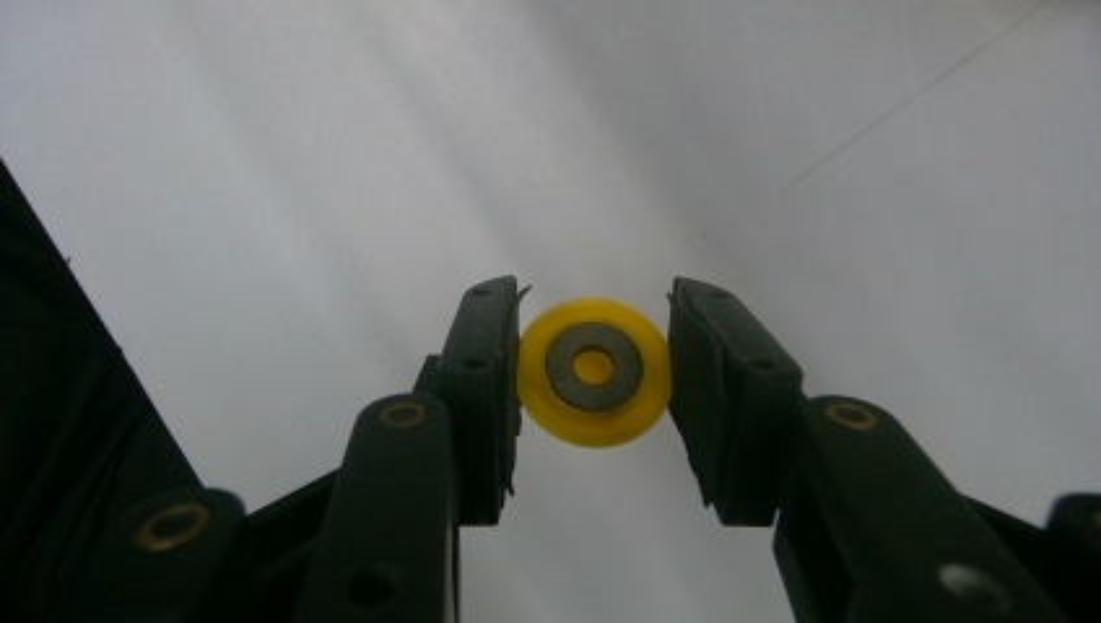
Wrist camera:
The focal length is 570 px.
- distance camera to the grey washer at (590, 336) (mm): 93
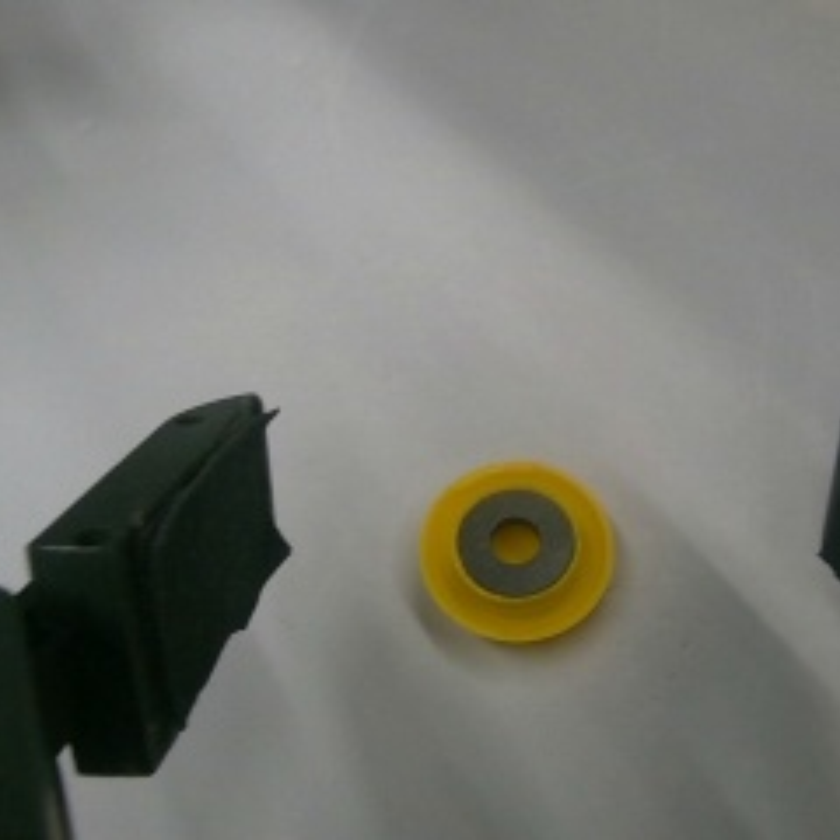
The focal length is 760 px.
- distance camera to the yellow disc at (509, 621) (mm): 111
